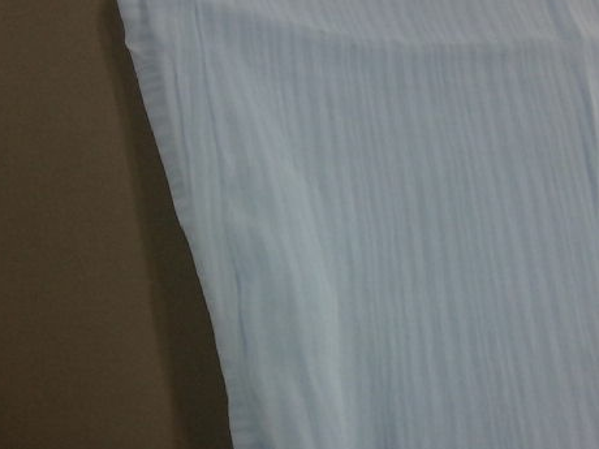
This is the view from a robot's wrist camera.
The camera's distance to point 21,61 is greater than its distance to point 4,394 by 4 cm.
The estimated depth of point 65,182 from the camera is 22 cm.
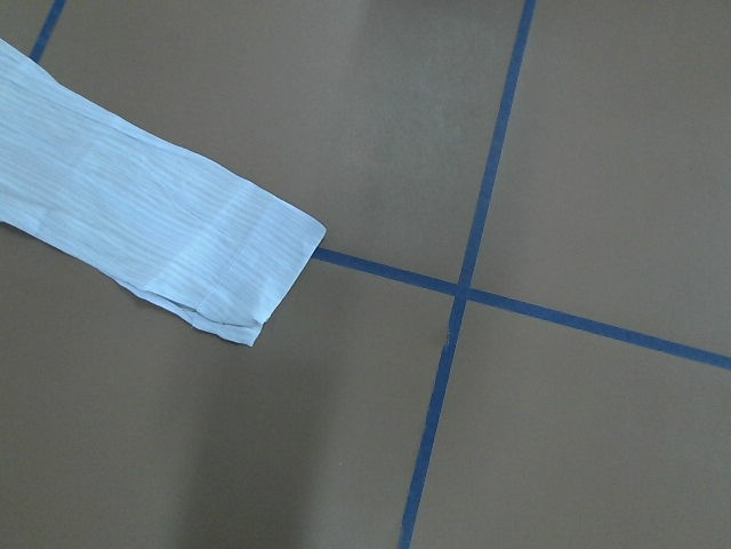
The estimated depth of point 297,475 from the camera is 39 cm.
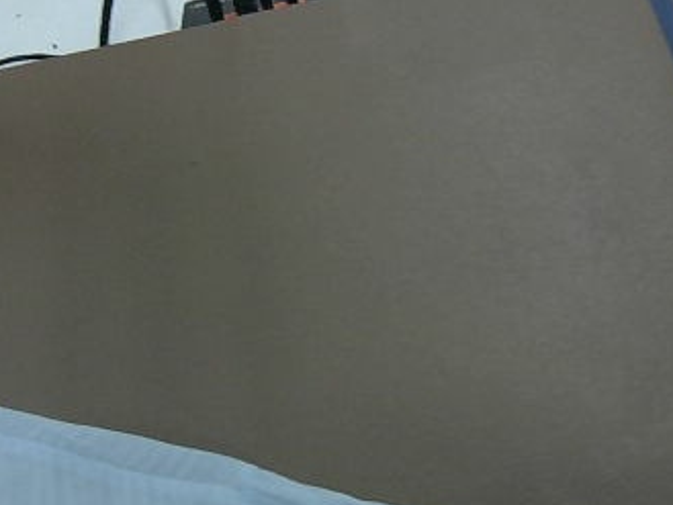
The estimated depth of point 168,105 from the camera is 43 cm.
